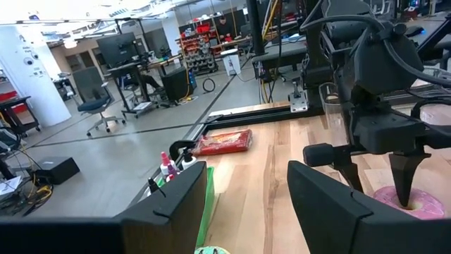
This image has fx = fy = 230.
Operator: Tell me how much farther the gripper must advance to line up with the donut near x=425, y=208. Give it in millimeters.
Robot: 143
Operator: The donut near x=425, y=208: how far above or below the gripper axis, as the wrist camera sees it? Give it in millimeters.
Robot: down by 140
Operator: Does the donut near x=425, y=208 sit on the left-hand side of the gripper in this picture? (Y/N)
Robot: N
